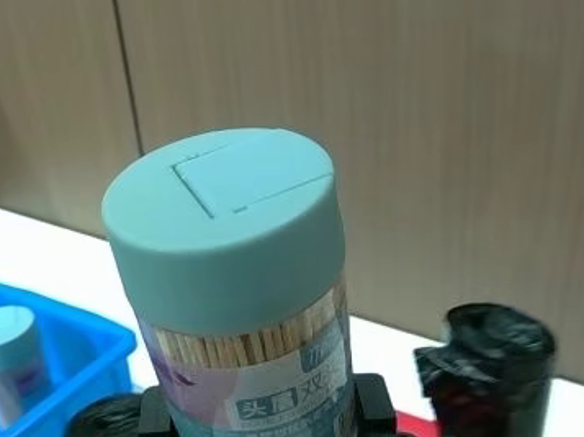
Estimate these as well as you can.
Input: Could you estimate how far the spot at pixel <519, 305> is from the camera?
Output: 48.3 centimetres
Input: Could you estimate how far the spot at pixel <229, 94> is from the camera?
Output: 54.8 centimetres
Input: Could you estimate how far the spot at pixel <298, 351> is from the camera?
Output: 12.1 centimetres
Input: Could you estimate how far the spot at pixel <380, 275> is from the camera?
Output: 54.2 centimetres
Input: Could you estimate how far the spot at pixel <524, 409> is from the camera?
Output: 26.5 centimetres
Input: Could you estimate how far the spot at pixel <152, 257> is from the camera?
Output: 10.7 centimetres
